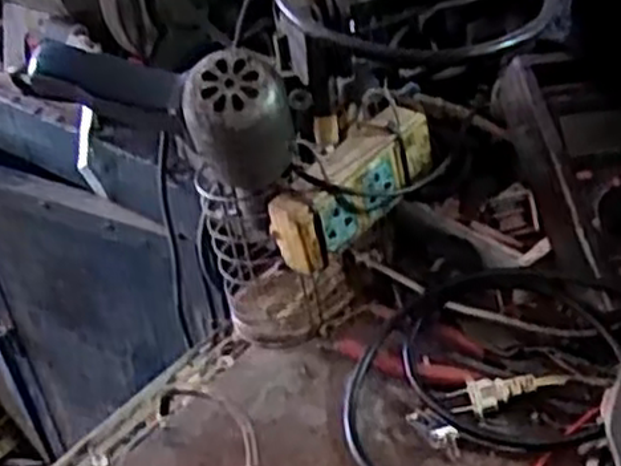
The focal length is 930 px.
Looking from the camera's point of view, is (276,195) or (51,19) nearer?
(276,195)

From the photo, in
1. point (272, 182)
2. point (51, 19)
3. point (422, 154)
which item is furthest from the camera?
point (51, 19)

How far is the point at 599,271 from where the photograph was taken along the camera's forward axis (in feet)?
2.042

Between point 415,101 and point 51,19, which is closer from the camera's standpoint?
point 415,101

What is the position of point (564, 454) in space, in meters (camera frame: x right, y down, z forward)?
(0.159, 0.139, 0.576)

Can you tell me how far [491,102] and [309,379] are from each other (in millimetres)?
273

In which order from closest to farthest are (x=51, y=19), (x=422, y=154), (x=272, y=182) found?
(x=272, y=182), (x=422, y=154), (x=51, y=19)

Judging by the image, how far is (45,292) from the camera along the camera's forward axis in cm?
111.3

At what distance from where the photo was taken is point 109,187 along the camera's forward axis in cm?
95.4

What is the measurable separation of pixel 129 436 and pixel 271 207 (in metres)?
0.197

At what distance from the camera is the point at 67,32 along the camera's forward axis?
3.027 ft

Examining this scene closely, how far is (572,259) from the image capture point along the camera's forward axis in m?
0.651

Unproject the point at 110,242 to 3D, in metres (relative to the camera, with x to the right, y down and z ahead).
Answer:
(-0.211, 0.010, 0.982)

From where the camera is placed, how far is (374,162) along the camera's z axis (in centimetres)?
62.3

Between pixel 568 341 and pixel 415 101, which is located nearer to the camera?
pixel 568 341

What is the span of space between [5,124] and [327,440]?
2.079 ft

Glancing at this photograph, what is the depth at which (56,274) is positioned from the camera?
1072 mm

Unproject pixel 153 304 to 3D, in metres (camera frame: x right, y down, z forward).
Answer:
(-0.167, 0.077, 0.989)

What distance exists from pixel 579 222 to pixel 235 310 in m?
0.255

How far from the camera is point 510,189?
73.1 cm

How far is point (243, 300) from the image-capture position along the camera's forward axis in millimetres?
699

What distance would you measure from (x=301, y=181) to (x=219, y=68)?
12.0cm

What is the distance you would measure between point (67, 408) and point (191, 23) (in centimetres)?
64.2
